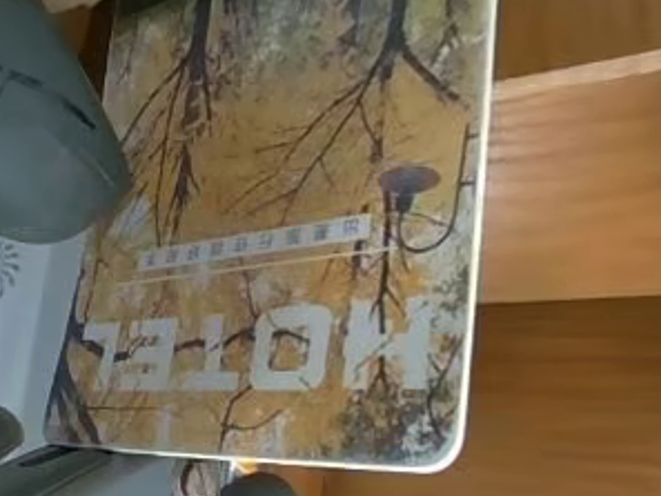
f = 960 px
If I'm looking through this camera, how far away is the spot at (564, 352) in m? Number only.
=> 0.208
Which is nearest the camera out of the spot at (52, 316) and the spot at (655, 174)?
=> spot at (655, 174)
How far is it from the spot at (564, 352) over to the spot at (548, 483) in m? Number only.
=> 0.027
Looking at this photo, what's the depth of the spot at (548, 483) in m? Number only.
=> 0.197
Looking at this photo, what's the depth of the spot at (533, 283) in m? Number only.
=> 0.208
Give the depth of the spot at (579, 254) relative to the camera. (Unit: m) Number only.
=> 0.199
